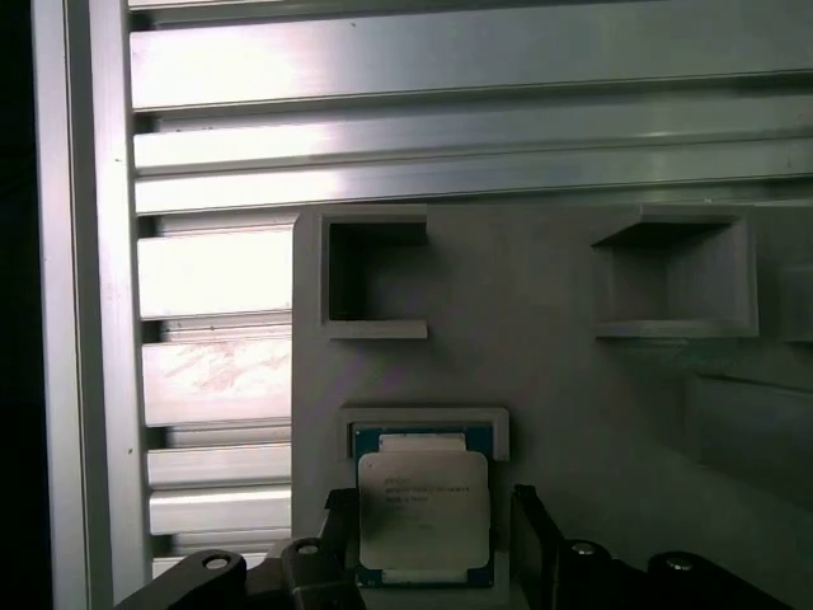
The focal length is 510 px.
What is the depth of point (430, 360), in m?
0.18
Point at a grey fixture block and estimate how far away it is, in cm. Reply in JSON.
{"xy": [676, 266], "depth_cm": 17.3}
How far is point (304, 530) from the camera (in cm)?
17.8
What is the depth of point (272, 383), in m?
0.19
